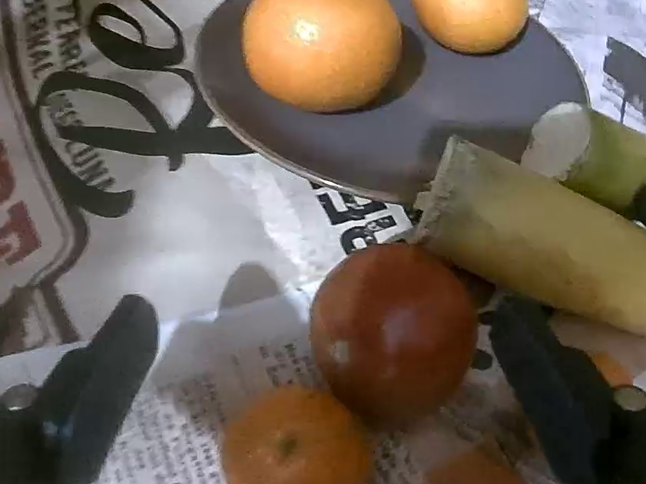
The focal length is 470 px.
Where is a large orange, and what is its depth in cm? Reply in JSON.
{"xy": [319, 32], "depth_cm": 16.9}
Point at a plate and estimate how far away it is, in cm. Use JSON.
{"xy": [383, 150], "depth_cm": 19.0}
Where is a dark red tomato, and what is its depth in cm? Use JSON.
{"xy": [392, 323], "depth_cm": 10.8}
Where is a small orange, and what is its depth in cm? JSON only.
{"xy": [297, 458], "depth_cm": 9.0}
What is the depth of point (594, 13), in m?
0.32
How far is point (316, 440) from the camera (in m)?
0.09
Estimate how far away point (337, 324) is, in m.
0.11
